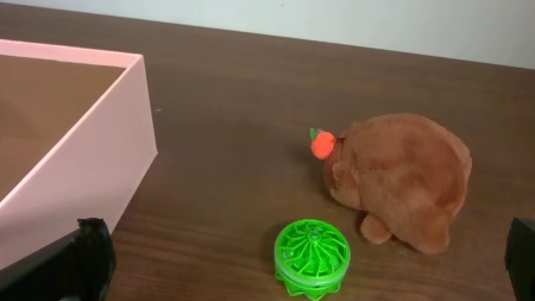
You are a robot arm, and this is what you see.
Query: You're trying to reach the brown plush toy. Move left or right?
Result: right
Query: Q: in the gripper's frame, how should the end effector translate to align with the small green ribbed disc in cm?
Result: 0.8 right; 12.6 down
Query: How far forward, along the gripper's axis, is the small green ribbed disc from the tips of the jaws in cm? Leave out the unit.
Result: 12.0
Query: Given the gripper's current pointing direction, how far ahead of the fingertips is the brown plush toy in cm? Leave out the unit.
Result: 16.4
